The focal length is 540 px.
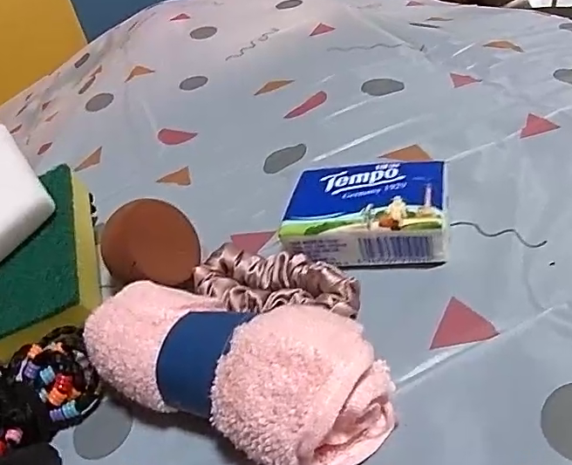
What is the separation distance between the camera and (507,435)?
150 mm

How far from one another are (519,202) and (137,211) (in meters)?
0.19

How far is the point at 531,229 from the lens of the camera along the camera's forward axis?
227mm

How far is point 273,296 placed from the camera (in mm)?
217

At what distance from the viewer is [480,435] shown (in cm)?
15.3

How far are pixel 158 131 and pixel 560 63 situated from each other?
32.9cm

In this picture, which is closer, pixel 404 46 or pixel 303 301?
pixel 303 301

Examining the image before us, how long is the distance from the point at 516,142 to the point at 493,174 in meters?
0.04

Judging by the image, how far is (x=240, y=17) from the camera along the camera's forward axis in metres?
0.59

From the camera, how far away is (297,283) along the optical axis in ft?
0.73

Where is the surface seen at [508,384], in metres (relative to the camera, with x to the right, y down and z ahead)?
(0.076, 0.050, 0.165)

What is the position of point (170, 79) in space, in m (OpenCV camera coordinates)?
(-0.114, -0.153, 0.509)

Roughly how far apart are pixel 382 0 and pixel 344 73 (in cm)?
24.6

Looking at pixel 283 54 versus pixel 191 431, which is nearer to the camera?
pixel 191 431

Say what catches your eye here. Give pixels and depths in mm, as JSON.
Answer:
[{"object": "blue Tempo tissue pack", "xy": [372, 214], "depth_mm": 227}, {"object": "pink scrunchie", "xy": [275, 277], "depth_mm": 228}, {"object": "hairpiece", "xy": [23, 391], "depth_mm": 200}, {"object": "pink rolled towel", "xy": [275, 374], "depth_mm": 150}]

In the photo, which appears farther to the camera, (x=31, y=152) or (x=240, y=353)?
(x=31, y=152)

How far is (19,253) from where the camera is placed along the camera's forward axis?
0.27 meters

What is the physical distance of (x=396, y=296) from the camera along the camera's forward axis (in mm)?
217
